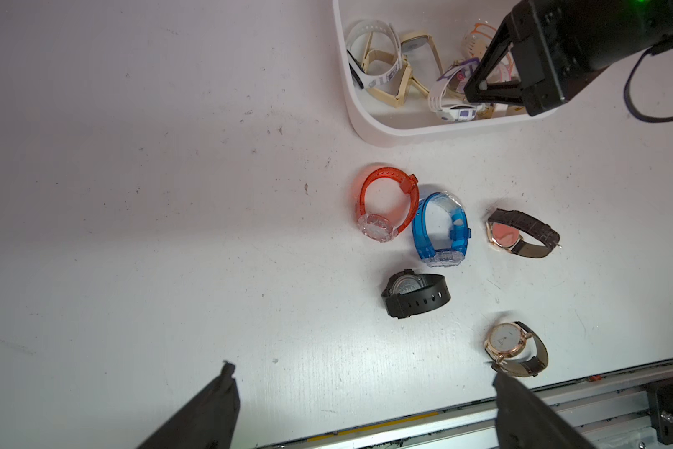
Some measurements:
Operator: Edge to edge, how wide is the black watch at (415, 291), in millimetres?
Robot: 60 mm
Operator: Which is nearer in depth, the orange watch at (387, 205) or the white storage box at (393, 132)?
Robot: the white storage box
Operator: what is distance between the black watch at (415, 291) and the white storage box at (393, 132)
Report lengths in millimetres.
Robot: 138 mm
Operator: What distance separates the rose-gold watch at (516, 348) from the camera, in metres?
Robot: 0.293 m
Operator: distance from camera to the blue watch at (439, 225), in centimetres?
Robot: 32.6 cm
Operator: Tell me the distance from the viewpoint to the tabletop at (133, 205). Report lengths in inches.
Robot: 10.3 in
